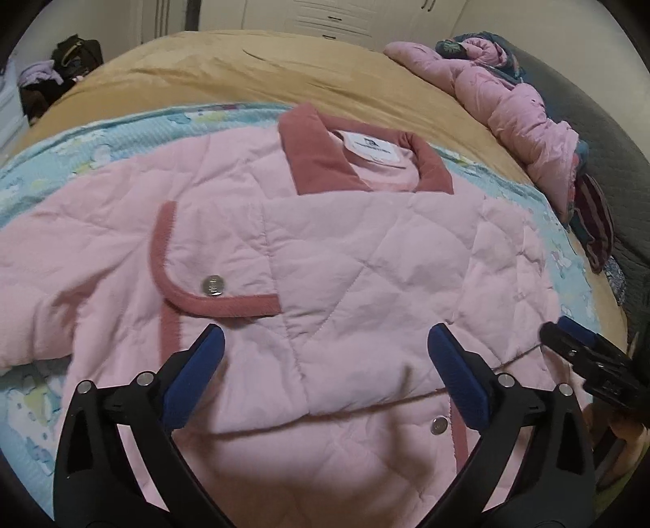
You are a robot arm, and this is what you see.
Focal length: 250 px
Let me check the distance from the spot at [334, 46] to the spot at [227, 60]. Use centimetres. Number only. 69.0
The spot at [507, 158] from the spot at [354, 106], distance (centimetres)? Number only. 57.1
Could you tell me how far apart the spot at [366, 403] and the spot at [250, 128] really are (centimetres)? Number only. 27.2
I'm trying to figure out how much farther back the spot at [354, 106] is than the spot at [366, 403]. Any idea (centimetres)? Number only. 29.2
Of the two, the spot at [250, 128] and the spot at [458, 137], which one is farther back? spot at [458, 137]
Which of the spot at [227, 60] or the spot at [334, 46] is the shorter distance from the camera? spot at [227, 60]
